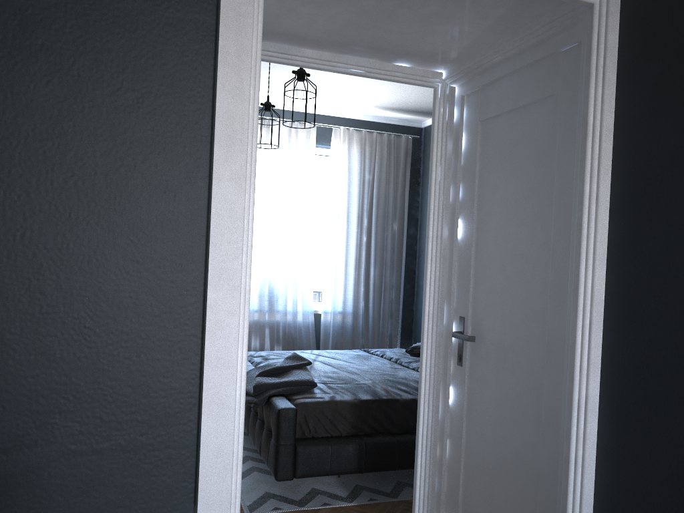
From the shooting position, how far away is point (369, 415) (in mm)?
3525

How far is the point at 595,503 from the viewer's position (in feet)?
5.66

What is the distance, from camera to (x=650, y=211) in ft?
5.20

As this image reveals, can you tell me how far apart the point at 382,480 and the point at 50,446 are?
9.16 feet

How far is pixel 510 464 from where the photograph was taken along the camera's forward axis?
2161 mm

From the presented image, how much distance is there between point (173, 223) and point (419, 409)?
1.66 metres

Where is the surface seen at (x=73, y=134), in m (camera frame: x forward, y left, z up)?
(1.28, 0.58, 0.28)

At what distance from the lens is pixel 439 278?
8.55 ft

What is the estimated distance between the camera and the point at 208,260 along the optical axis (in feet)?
4.47

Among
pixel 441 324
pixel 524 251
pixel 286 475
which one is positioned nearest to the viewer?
pixel 524 251

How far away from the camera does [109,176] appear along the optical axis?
4.29 ft

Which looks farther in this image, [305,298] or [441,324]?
[305,298]

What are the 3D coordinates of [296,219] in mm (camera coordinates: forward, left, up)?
(6080, 470, 478)

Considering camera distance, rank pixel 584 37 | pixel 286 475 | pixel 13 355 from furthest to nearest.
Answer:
pixel 286 475 → pixel 584 37 → pixel 13 355

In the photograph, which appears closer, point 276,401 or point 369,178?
point 276,401

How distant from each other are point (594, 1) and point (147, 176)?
4.45ft

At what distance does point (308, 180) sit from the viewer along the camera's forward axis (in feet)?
20.1

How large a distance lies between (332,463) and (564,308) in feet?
6.20

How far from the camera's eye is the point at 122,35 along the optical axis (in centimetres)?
131

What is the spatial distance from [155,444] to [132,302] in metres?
0.33

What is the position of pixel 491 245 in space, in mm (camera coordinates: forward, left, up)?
(2338, -589, 81)

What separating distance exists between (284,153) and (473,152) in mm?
3854

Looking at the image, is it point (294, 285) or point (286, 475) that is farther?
point (294, 285)
